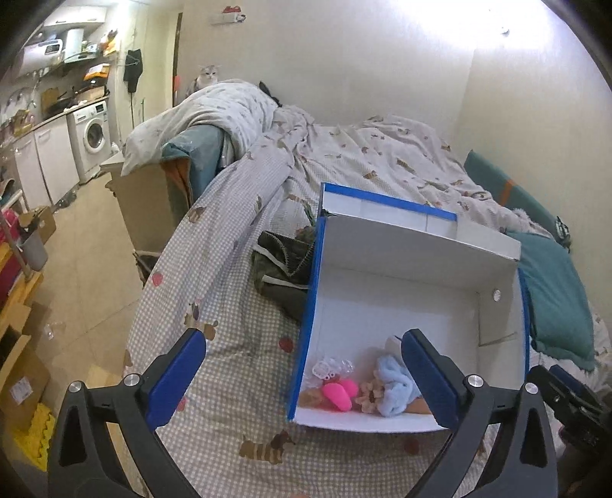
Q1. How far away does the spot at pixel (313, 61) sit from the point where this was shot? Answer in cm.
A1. 112.2cm.

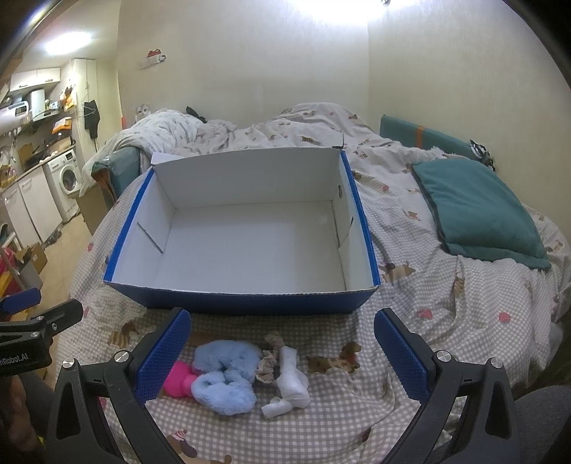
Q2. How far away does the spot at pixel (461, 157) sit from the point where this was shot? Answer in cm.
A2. 66.2cm.

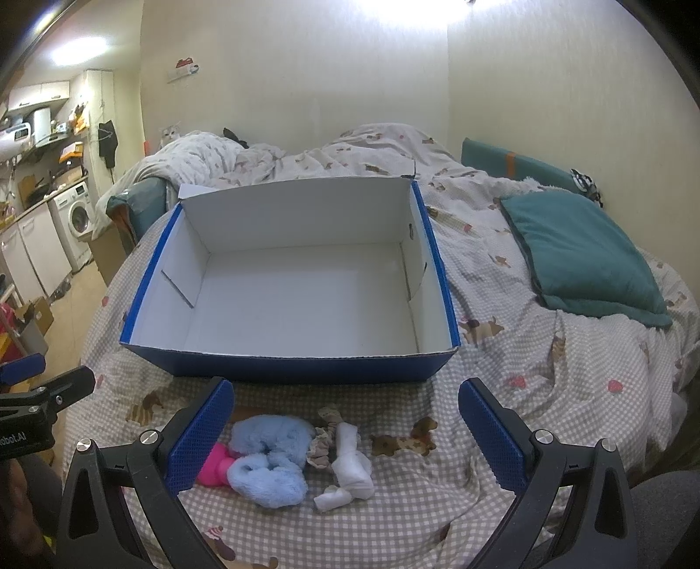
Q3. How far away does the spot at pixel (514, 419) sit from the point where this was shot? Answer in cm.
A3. 7.0cm.

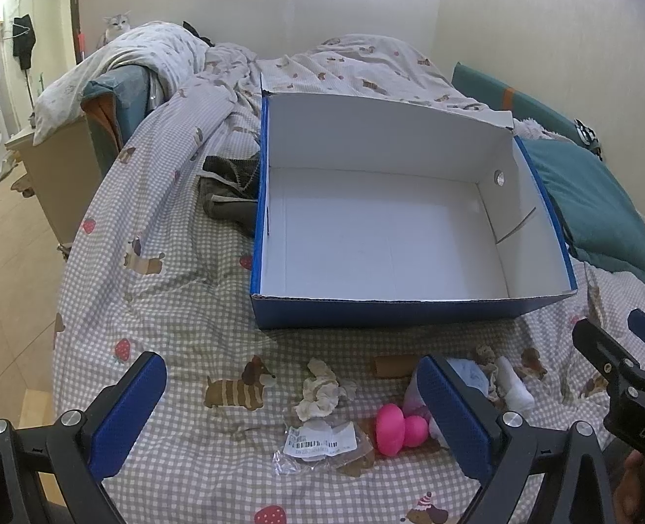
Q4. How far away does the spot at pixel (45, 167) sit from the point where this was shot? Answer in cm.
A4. 53.8cm.

